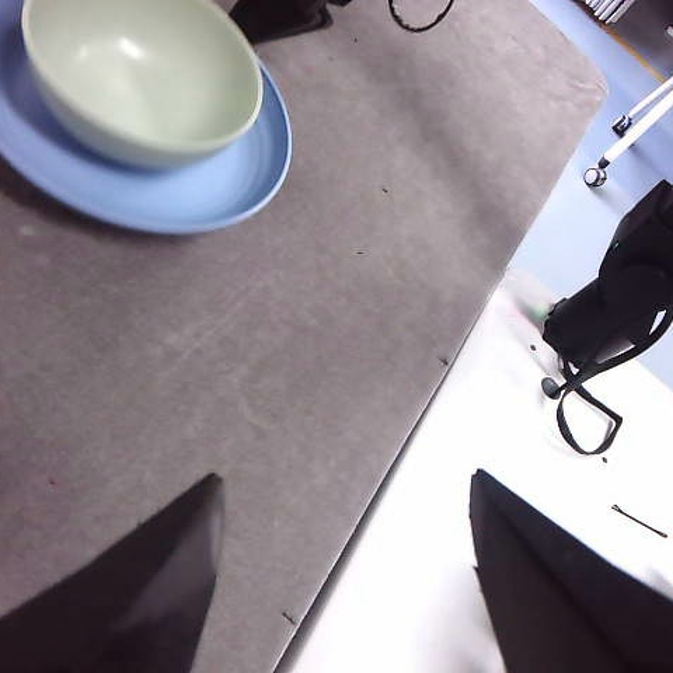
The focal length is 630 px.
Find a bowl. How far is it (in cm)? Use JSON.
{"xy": [152, 80], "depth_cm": 46.2}
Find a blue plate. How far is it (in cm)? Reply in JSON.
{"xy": [208, 195], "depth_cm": 44.5}
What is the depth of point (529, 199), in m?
0.65
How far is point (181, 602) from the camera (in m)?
0.10
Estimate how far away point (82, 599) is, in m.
0.08
